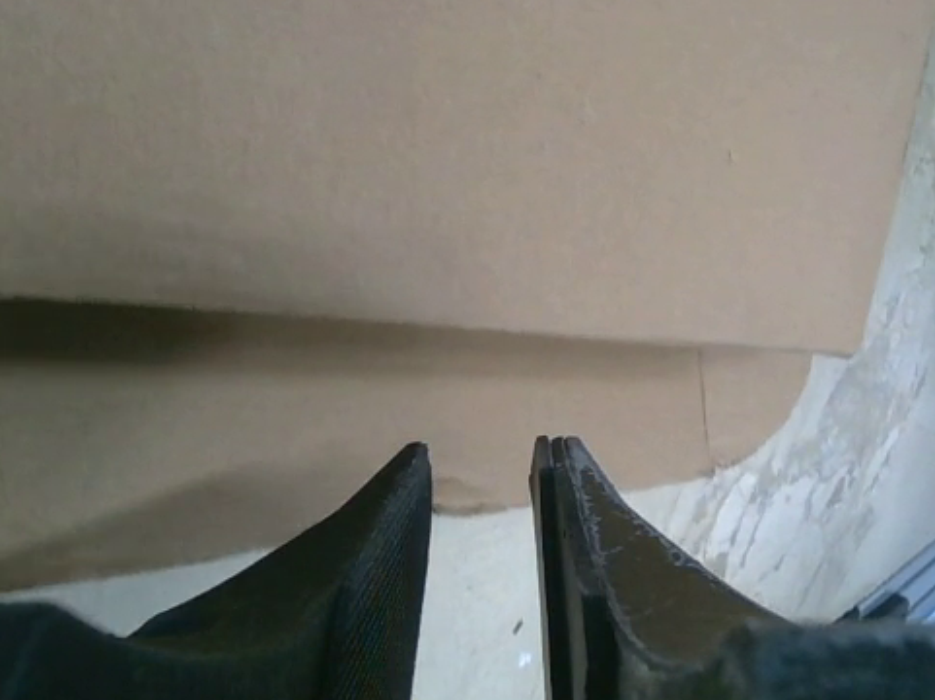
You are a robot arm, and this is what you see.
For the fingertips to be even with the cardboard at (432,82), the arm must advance 0.028 m.
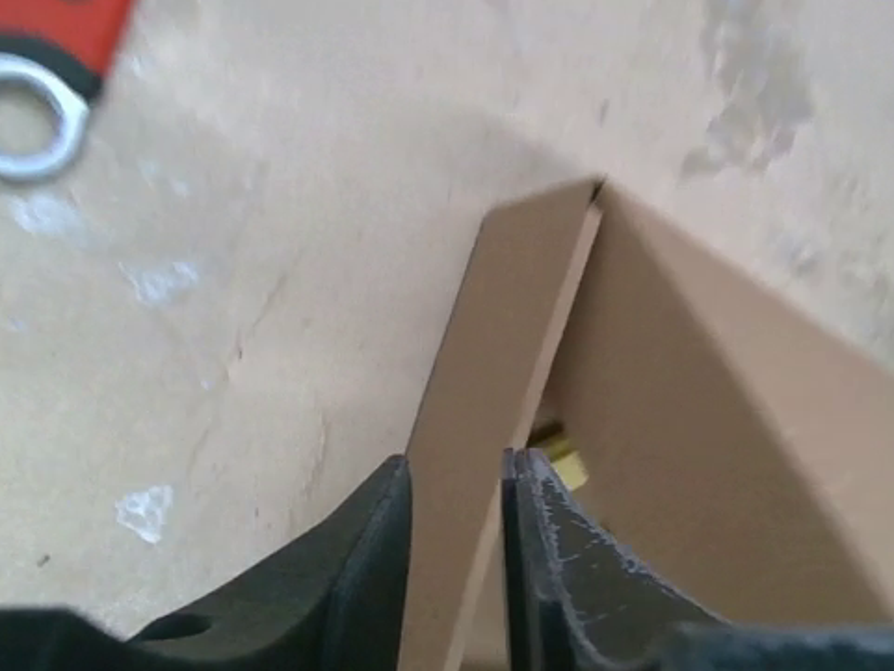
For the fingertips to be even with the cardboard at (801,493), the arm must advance 0.018 m.
